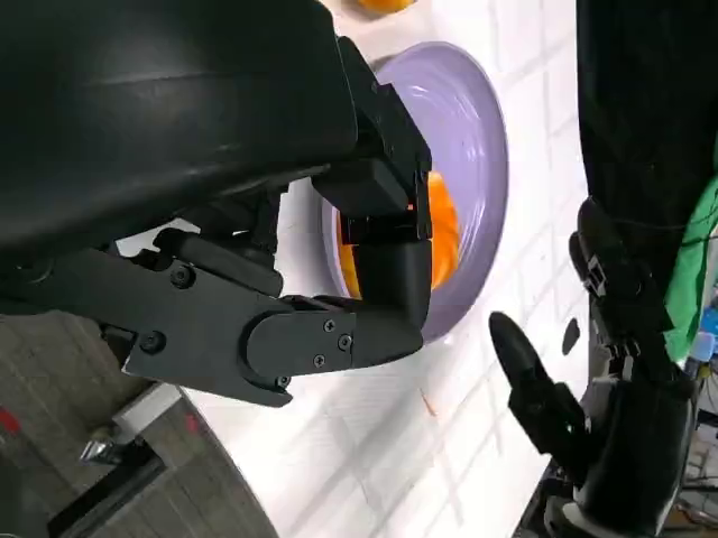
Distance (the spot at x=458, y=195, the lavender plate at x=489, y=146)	0.05 m.
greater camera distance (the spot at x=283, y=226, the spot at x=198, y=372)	The spot at x=283, y=226.
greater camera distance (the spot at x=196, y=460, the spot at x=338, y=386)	The spot at x=196, y=460.
